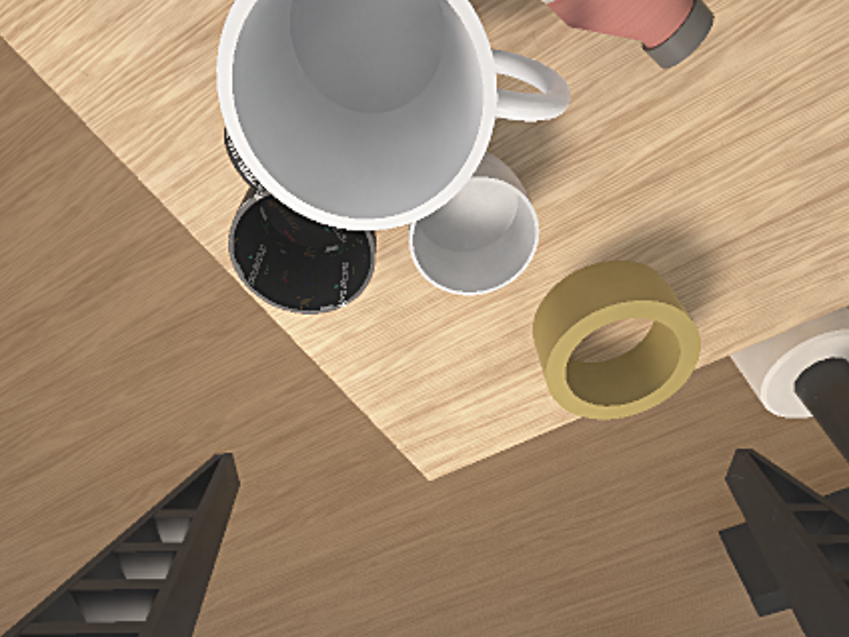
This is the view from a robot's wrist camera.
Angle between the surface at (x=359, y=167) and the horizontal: 88°
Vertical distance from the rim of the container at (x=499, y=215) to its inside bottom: 4.3 centimetres
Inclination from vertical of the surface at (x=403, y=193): 0°
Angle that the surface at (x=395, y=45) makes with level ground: 0°
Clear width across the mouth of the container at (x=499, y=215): 6.7 centimetres
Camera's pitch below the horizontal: 54°
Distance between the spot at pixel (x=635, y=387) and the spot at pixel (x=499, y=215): 16.1 centimetres
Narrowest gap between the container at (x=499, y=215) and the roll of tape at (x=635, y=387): 5.4 centimetres
